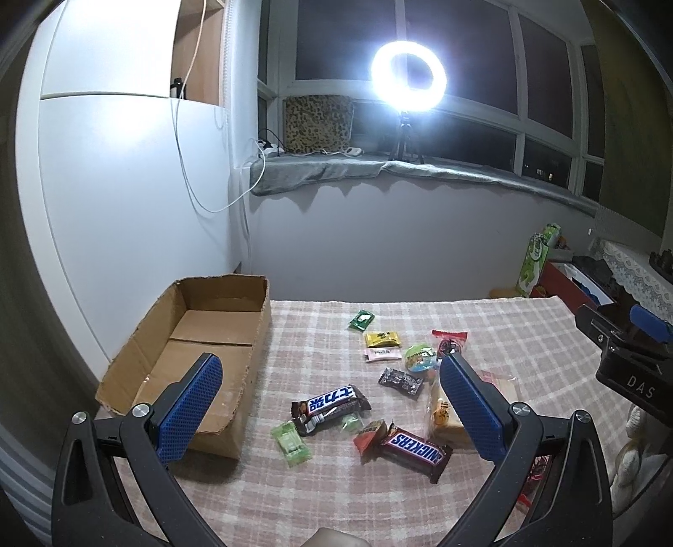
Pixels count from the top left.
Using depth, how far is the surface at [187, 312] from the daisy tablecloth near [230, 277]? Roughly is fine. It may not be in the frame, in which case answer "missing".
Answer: missing
What's the camera's distance to the surface at [353, 257]? Roughly is fine.
Answer: 84 cm
What's the depth to the white cabinet near [125, 202]? Roughly is fine. It may not be in the frame, in which case answer "missing".
Answer: 29 cm
Point to a blue-labelled bar. It may not be in the frame, in which case answer "missing".
Answer: [332, 404]
